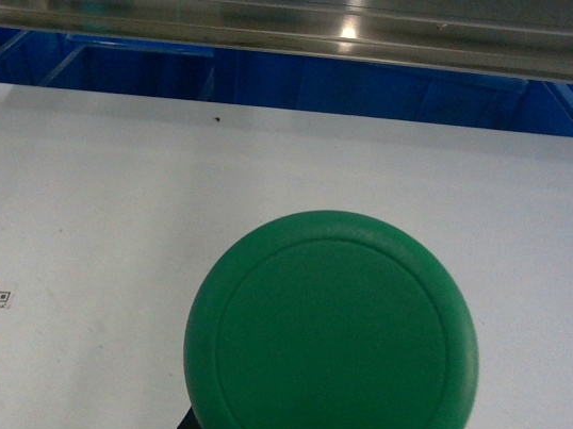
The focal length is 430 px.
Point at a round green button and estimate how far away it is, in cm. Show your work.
Position in the image: (332, 351)
Edge pixels: (184, 358), (476, 358)
Size in pixels = 476 − 184 = 292 px
Actual size ≈ 4.3 cm
Distance from the camera = focal length × actual size / size in pixels = 430 × 4.3 / 292 = 6.3 cm
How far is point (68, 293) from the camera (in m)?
0.288
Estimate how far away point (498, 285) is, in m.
0.312
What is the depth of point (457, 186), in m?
0.369
